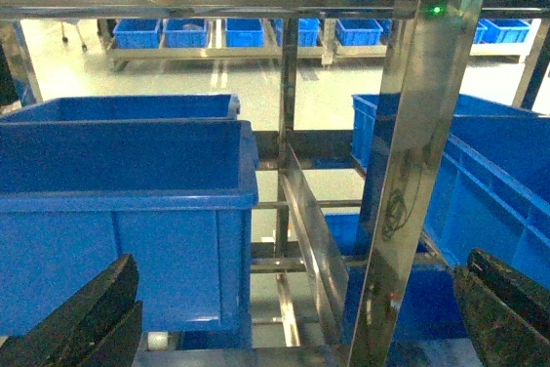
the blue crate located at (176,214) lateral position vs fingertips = left by 9 cm
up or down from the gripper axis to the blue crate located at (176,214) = down
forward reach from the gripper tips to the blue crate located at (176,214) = 23 cm
